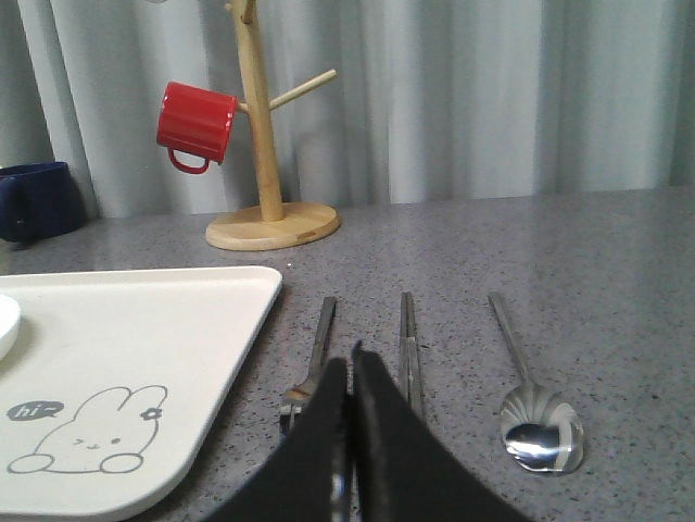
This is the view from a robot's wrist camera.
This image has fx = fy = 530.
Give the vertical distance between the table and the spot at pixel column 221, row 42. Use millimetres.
200 millimetres
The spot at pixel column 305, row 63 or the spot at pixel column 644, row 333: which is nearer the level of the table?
the spot at pixel column 644, row 333
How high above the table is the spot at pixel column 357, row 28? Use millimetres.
204 millimetres
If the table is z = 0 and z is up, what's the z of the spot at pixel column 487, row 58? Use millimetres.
160 millimetres
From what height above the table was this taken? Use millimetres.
179 millimetres
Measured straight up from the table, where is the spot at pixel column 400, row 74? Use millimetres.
151 millimetres
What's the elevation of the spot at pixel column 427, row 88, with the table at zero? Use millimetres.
133 millimetres
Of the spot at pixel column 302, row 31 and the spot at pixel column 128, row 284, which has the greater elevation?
the spot at pixel column 302, row 31
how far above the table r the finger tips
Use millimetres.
109 millimetres
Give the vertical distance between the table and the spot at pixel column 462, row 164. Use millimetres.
40 millimetres
